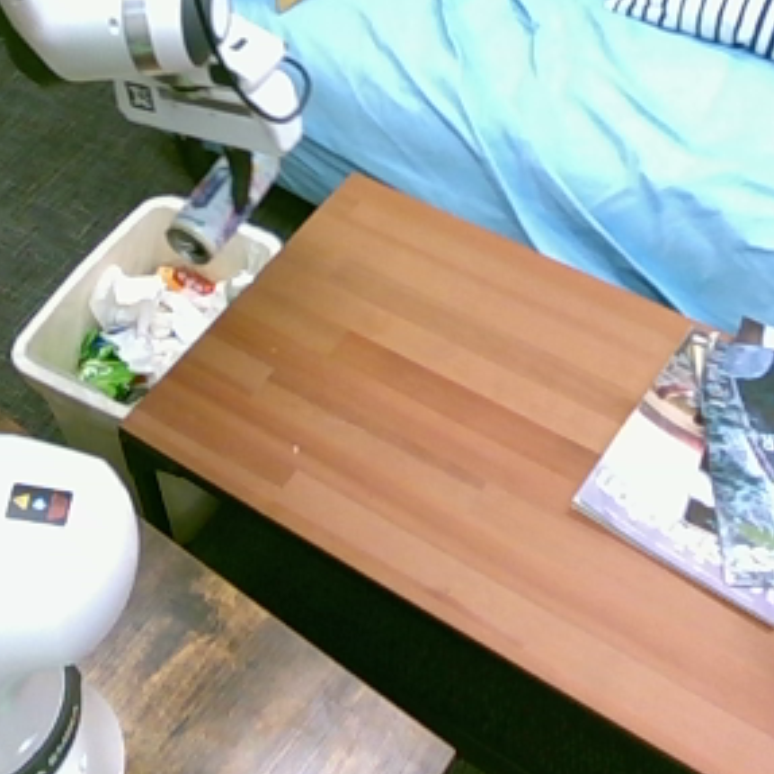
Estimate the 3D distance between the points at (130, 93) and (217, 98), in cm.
10.8
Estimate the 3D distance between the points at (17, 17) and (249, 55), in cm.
23.7
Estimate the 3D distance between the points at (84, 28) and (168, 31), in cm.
6.6
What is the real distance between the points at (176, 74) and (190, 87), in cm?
2.6
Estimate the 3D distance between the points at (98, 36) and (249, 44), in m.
0.171
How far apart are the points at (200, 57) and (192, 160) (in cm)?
23.8
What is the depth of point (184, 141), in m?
1.091
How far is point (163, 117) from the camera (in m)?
1.073
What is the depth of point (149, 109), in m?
1.076
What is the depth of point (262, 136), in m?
1.015
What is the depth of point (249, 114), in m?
1.008
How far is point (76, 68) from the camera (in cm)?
87.3
